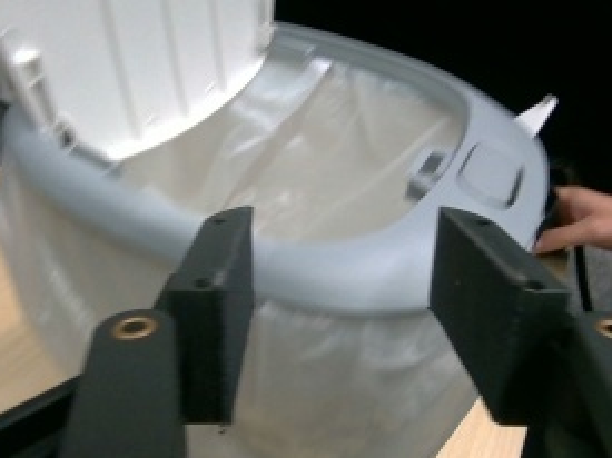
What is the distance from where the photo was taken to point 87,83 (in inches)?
7.78

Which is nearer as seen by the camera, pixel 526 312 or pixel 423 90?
pixel 526 312

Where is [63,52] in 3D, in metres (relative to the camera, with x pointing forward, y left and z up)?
(0.181, 0.093, 0.068)

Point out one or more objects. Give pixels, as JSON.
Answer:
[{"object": "clear liner bag", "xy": [354, 156]}]

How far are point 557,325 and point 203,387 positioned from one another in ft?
0.181

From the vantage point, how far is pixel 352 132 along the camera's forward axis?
1.003 feet

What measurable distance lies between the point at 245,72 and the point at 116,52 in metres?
0.101

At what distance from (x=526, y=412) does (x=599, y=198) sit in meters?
0.446

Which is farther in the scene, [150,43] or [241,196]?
[241,196]

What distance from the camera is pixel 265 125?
306mm

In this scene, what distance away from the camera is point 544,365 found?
0.075 meters

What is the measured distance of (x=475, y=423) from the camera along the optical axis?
14.71 inches

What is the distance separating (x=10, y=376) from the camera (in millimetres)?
366

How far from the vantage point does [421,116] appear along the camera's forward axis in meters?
0.282

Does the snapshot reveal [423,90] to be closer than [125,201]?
No

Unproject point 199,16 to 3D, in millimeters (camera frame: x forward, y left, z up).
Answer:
(234, 53, 105)

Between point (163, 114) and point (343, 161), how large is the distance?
4.66 inches

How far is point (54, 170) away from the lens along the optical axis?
0.573ft
